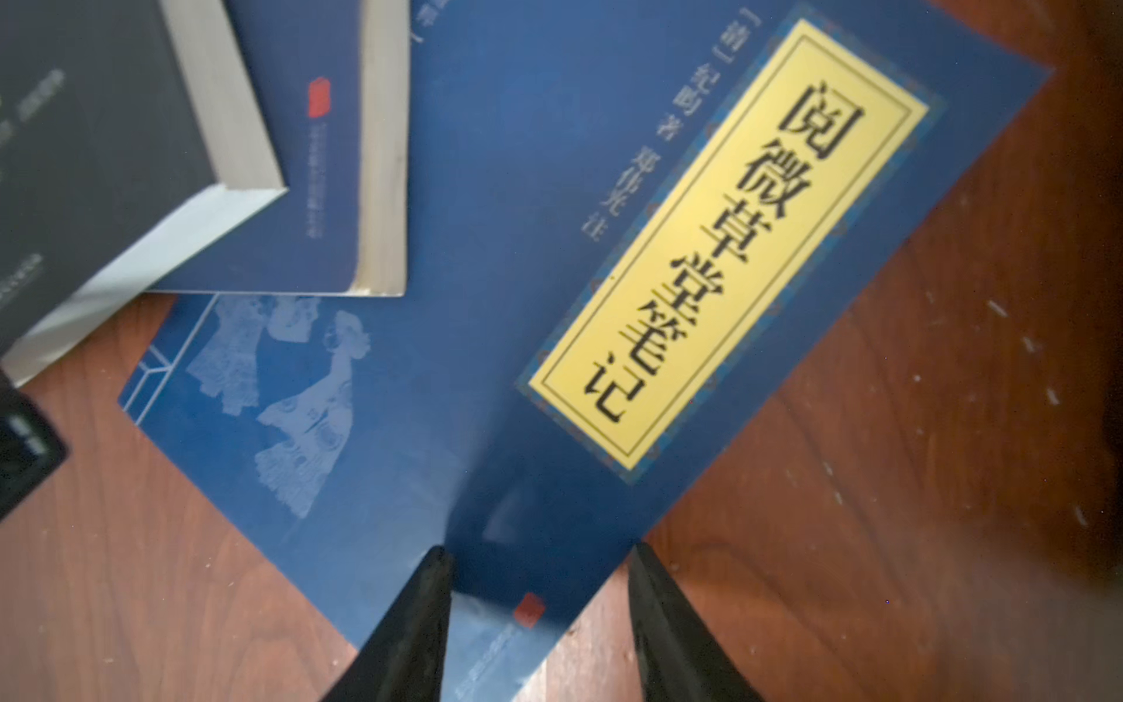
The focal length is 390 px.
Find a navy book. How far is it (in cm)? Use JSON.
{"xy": [676, 169], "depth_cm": 8.9}
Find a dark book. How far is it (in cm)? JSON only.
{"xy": [138, 162], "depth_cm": 7.9}
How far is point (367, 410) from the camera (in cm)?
10.2
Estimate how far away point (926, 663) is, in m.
0.093
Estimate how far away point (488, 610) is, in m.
0.101
